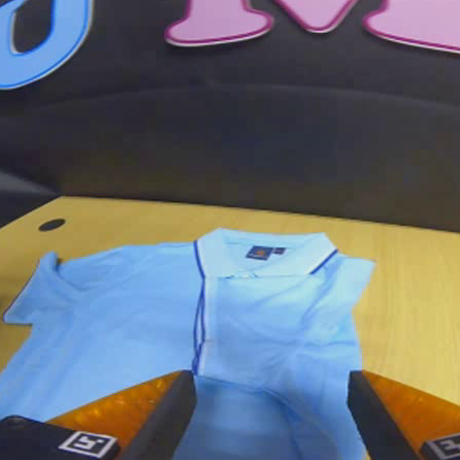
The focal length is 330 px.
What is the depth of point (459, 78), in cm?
27.9
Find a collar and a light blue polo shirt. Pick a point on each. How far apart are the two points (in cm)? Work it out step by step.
Collar: at (300, 262), depth ≈ 38.9 cm
Light blue polo shirt: at (223, 305), depth ≈ 31.7 cm
Offset across the image ≈ 9.3 cm
Depth offset = 38.9 - 31.7 = 7.2 cm
Straight-line distance = √(offset across the image² + depth offset²) = √(9.3² + 7.2²) = 11.8 cm
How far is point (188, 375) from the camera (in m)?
0.140
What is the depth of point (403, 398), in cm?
11.1
